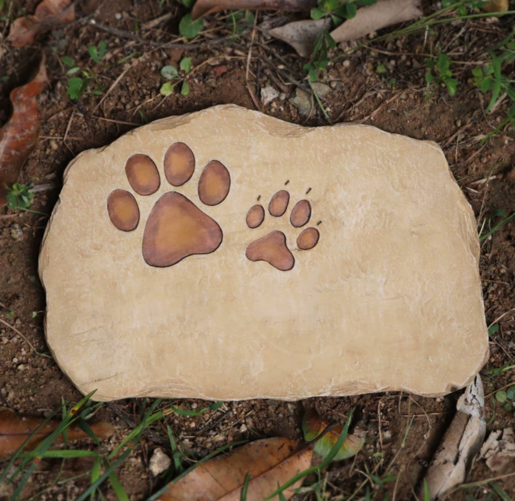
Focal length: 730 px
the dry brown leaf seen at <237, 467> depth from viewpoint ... 46.2 cm
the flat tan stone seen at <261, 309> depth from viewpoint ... 43.6 cm
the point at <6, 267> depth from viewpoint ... 46.3 cm
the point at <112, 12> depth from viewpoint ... 48.0 cm
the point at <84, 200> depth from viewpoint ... 44.0 cm
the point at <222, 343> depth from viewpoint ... 43.5 cm
